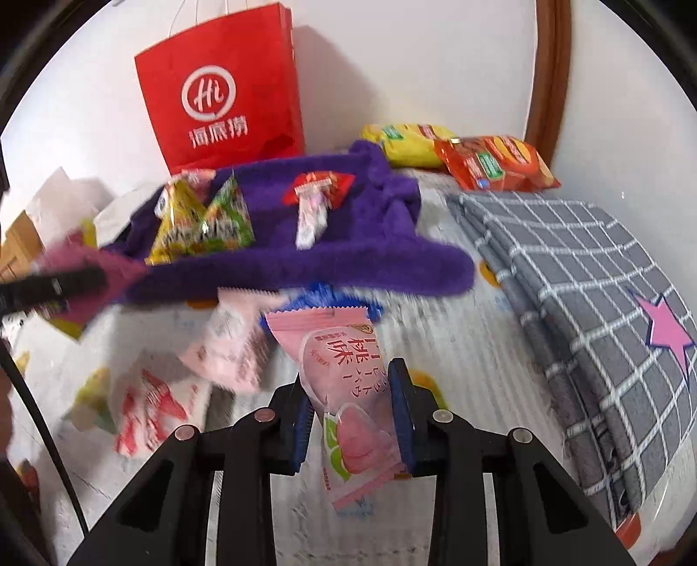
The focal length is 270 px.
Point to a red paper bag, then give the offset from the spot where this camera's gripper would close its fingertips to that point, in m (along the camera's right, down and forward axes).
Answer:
(222,87), offset (-0.176, -0.315, 0.115)

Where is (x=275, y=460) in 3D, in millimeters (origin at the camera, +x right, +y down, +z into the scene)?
(-22, 47, 64)

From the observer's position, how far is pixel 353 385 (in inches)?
4.10

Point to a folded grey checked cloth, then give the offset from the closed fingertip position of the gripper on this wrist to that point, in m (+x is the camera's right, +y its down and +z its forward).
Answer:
(566, 283), offset (0.158, -0.046, 0.025)

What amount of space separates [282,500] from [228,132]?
16.37 inches

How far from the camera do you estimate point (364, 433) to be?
90mm

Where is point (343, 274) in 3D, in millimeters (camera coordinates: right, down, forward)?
(-7, -15, 186)

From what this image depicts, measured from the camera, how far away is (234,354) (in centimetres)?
14.6

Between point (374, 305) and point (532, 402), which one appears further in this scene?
point (374, 305)

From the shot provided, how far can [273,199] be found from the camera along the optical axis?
0.293m

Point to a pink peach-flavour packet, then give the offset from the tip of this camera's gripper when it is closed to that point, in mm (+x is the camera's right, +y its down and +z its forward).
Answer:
(348, 392), offset (-3, 1, -28)

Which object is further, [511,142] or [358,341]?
[511,142]

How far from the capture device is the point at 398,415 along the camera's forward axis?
3.45 inches

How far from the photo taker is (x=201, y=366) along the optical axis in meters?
0.142

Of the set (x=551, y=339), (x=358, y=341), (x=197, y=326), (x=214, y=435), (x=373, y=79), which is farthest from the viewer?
(x=373, y=79)

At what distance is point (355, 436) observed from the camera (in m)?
0.089

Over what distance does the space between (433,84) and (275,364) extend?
0.505 meters

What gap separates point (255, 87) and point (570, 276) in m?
0.409

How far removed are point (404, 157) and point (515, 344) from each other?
0.976ft

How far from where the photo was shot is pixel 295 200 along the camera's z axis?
0.280 m
